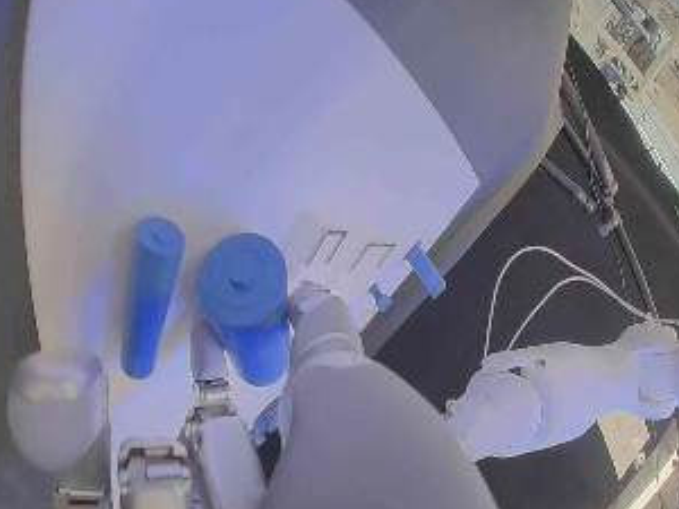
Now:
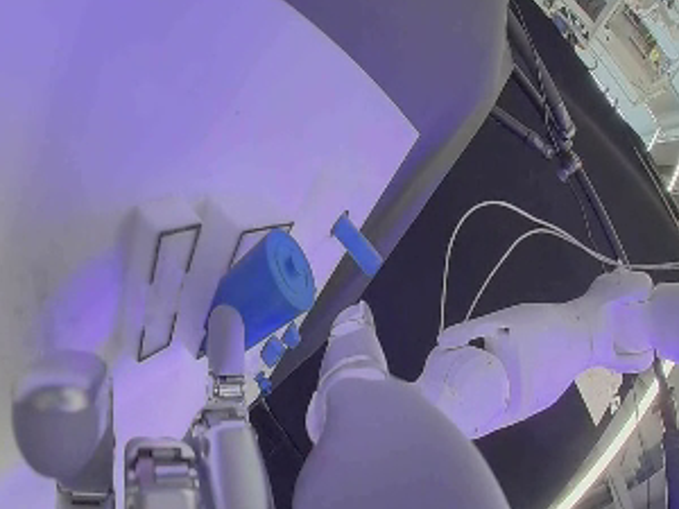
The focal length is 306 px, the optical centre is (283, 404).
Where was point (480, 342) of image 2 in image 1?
[518, 370]
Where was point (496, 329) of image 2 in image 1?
[533, 360]
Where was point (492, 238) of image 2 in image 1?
[535, 280]
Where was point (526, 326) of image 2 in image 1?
[560, 362]
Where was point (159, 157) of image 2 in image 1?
[331, 178]
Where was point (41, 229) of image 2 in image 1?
[259, 202]
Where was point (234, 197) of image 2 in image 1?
[358, 216]
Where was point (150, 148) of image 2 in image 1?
[329, 170]
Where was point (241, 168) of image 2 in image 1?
[368, 196]
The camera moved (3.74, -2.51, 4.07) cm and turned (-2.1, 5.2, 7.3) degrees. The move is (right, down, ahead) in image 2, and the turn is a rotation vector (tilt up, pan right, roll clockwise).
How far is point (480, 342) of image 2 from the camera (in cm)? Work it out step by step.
In image 1: (518, 370)
Lens distortion: too large to triangulate
Depth ≈ 30.4 cm
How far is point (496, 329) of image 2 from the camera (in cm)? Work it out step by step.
In image 1: (533, 360)
Lens distortion: too large to triangulate
Depth ≈ 29.6 cm
